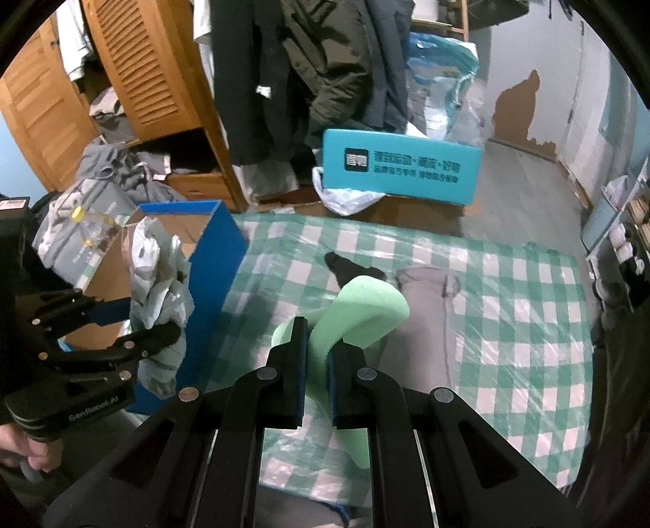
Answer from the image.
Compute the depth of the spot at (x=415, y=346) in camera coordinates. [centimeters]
about 26.6 centimetres

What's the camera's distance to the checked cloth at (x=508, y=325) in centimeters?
about 28.1 centimetres

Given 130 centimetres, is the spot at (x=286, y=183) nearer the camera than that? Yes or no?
yes

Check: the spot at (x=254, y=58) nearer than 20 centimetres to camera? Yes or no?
no

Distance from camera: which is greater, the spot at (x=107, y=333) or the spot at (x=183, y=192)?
the spot at (x=183, y=192)

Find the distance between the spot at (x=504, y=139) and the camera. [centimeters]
about 111.5 centimetres

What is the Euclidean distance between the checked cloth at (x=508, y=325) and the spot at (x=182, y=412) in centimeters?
about 39.9 centimetres

